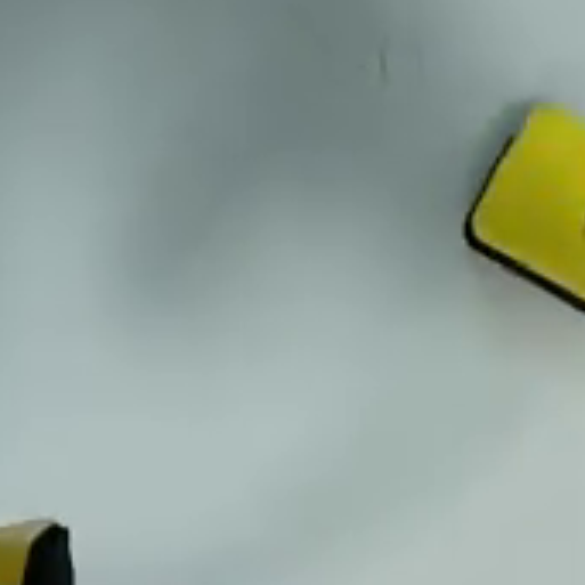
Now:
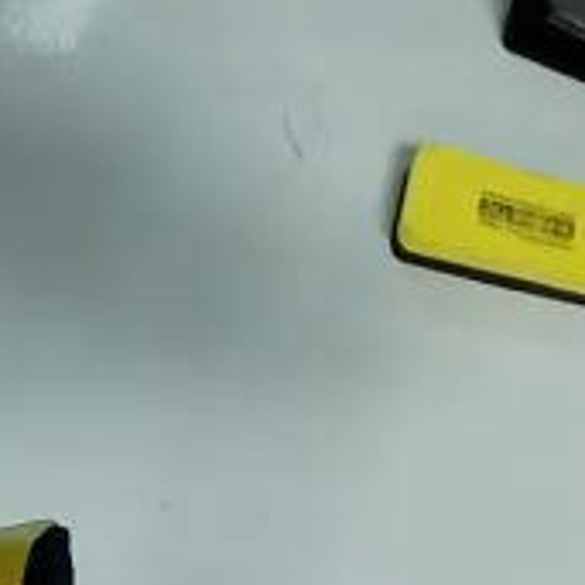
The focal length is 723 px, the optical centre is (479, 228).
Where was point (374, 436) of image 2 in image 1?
[375, 451]
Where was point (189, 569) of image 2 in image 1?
[113, 534]
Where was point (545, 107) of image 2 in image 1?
out of view
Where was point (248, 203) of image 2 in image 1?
[311, 122]
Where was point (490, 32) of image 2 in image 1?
out of view
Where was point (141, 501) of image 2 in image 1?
[82, 441]
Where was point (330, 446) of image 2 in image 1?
[317, 448]
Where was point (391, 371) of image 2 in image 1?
[422, 379]
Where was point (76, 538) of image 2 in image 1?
[2, 458]
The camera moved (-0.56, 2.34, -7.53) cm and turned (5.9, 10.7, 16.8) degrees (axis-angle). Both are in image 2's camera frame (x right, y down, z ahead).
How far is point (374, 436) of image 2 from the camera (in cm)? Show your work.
In image 1: (375, 451)
Lens distortion: too large to triangulate
Depth ≈ 28.7 cm
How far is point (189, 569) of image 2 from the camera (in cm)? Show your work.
In image 1: (113, 534)
Lens distortion: too large to triangulate
Depth ≈ 24.1 cm
